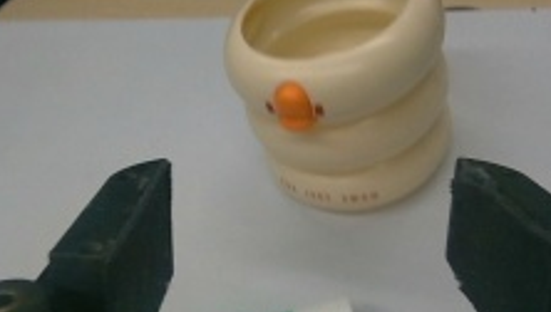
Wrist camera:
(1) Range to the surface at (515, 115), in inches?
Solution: Approximately 11.8 inches
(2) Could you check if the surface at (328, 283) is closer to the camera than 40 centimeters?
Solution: Yes
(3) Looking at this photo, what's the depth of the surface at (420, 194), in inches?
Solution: Approximately 11.1 inches
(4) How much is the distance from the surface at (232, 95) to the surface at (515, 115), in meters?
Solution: Approximately 0.183 meters
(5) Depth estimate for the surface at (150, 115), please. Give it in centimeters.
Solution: Approximately 39.3 centimeters
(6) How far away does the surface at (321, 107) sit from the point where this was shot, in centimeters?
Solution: Approximately 22.3 centimeters
